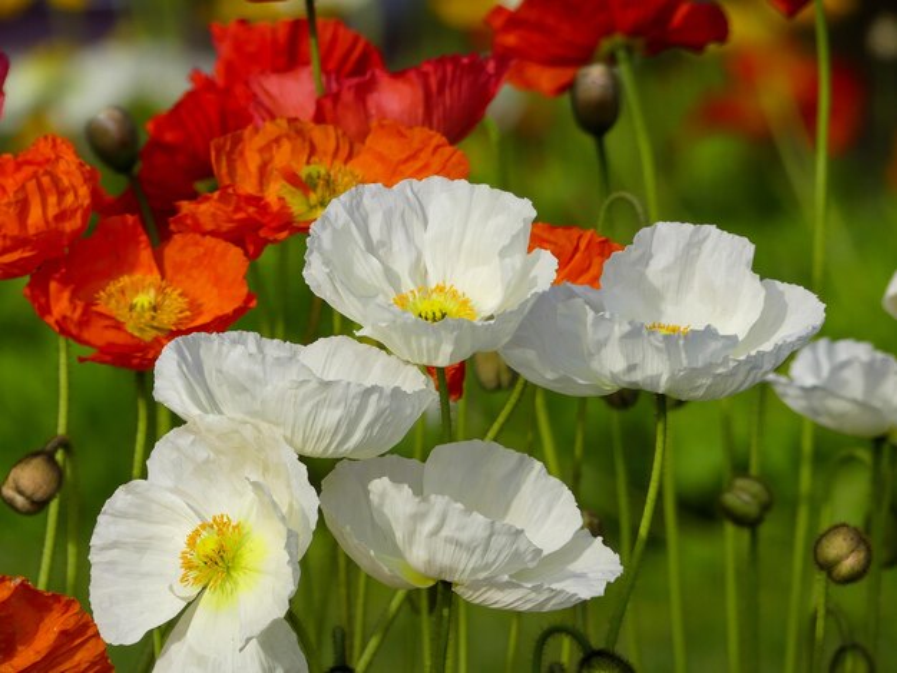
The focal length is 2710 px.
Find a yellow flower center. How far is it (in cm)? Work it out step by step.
Location: (145, 305)
Edges: (98, 292), (188, 315)
Size in the image = sqrt((188 - 98)**2 + (315 - 292)**2) = 93 px
Real size ~ 2.4 cm
Distance from the camera = focal length * real size / size in the image = 2710 * 2.4 / 93 = 69.9 cm
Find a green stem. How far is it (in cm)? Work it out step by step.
Location: (642, 524)
Edges: (614, 647), (665, 398)
Size in the image = sqrt((665 - 614)**2 + (647 - 398)**2) = 254 px
Real size ~ 5.9 cm
Distance from the camera = focal length * real size / size in the image = 2710 * 5.9 / 254 = 62.9 cm
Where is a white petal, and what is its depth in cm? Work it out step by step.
Location: (505, 490)
Edges: (430, 454), (581, 526)
Size in the image = sqrt((581 - 430)**2 + (526 - 454)**2) = 167 px
Real size ~ 3.8 cm
Distance from the camera = focal length * real size / size in the image = 2710 * 3.8 / 167 = 61.7 cm
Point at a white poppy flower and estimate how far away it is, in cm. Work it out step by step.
Location: (667, 320)
Edges: (500, 351), (816, 299)
Size in the image = sqrt((816 - 500)**2 + (351 - 299)**2) = 320 px
Real size ~ 7.5 cm
Distance from the camera = focal length * real size / size in the image = 2710 * 7.5 / 320 = 63.5 cm
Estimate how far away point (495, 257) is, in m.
0.633
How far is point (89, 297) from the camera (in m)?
0.704
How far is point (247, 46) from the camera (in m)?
0.792
